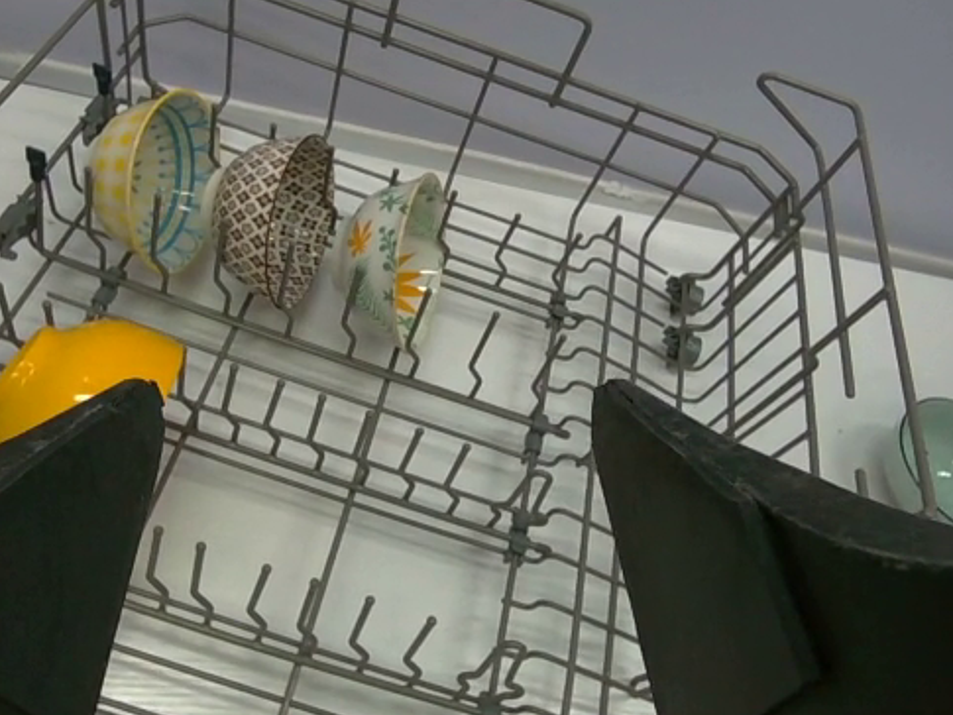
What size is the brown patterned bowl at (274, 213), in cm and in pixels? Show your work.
Physical size ≈ 10.2 cm
Edge pixels: (270, 139), (275, 304)
Apparent size = √((275 - 270)² + (304 - 139)²) = 165 px
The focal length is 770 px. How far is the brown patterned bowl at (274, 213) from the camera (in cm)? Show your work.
Distance from the camera = focal length · physical size / apparent size = 770 · 10.2 / 165 = 47.6 cm
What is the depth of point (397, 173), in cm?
60.9
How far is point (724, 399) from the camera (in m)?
0.61
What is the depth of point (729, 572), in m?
0.09
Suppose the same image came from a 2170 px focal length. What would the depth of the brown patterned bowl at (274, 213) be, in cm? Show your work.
Distance from the camera = focal length · physical size / apparent size = 2170 · 10.2 / 165 = 134.1 cm
